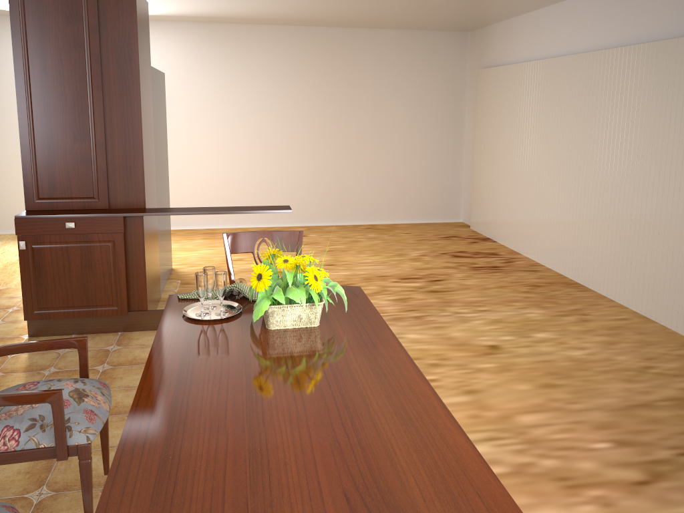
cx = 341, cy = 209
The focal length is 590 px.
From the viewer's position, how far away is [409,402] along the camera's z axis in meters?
1.42

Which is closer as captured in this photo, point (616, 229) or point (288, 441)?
point (288, 441)

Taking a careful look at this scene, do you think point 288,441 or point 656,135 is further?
point 656,135

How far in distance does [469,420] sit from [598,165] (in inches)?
111

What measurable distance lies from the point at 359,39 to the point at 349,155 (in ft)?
4.70

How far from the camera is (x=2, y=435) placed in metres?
1.64

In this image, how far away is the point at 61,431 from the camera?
164 centimetres

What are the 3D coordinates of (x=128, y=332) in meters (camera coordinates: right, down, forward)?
(-1.40, 0.80, 3.86)

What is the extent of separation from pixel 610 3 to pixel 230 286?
408 centimetres

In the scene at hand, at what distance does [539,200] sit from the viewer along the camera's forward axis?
5738 millimetres

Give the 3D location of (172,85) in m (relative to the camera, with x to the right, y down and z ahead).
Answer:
(-2.00, -1.46, 6.97)

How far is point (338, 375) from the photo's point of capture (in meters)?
1.56

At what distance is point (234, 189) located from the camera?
730cm

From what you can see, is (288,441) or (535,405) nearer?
(288,441)

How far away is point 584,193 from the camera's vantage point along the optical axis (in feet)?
16.4

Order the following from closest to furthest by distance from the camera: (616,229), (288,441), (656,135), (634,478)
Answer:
(288,441), (634,478), (656,135), (616,229)

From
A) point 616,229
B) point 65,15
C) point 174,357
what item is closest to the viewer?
point 174,357

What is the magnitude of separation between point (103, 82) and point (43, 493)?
7.91 ft

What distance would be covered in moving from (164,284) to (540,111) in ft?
12.5

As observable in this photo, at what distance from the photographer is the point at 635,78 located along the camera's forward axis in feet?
14.2

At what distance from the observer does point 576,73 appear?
5.07 meters

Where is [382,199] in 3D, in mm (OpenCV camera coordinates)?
(524, -128, 7661)

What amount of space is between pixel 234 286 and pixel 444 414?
1.04 m
